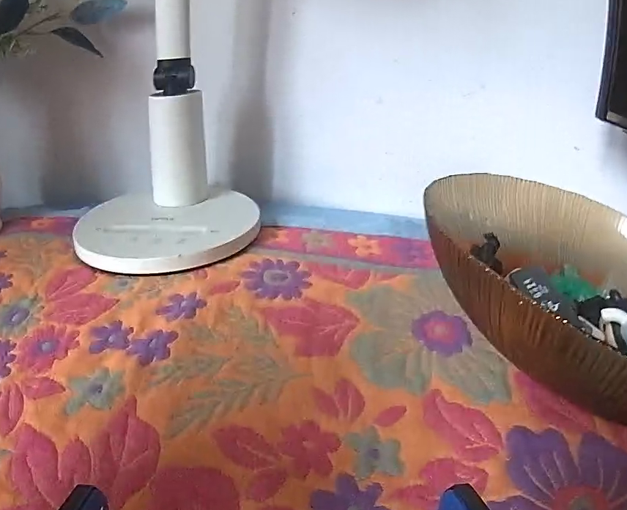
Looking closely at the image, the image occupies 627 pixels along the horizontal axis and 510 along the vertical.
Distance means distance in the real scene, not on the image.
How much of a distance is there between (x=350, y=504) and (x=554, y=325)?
0.11m

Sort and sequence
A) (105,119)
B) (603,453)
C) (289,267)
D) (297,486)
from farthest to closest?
1. (105,119)
2. (289,267)
3. (603,453)
4. (297,486)

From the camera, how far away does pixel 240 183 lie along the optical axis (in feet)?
1.55

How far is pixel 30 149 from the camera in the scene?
1.487ft

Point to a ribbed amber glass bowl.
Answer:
(565, 353)

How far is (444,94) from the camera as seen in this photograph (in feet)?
1.38

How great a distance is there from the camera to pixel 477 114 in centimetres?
42.7

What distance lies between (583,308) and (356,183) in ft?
0.88

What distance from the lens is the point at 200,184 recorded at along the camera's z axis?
391 millimetres

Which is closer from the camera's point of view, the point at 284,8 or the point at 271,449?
the point at 271,449

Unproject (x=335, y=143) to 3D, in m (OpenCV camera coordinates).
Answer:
(0.023, -0.114, 0.451)

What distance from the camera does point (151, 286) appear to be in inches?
11.58

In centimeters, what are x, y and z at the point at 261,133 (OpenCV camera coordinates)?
(-4.9, -12.5, 45.0)

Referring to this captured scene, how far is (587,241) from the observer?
0.35 m

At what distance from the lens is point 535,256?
35.9cm

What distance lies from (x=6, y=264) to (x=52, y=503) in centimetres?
24.4

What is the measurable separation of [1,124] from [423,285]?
49.7 cm

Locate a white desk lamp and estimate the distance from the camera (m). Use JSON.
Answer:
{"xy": [170, 228], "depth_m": 0.348}

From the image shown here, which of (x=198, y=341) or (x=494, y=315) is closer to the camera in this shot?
(x=494, y=315)
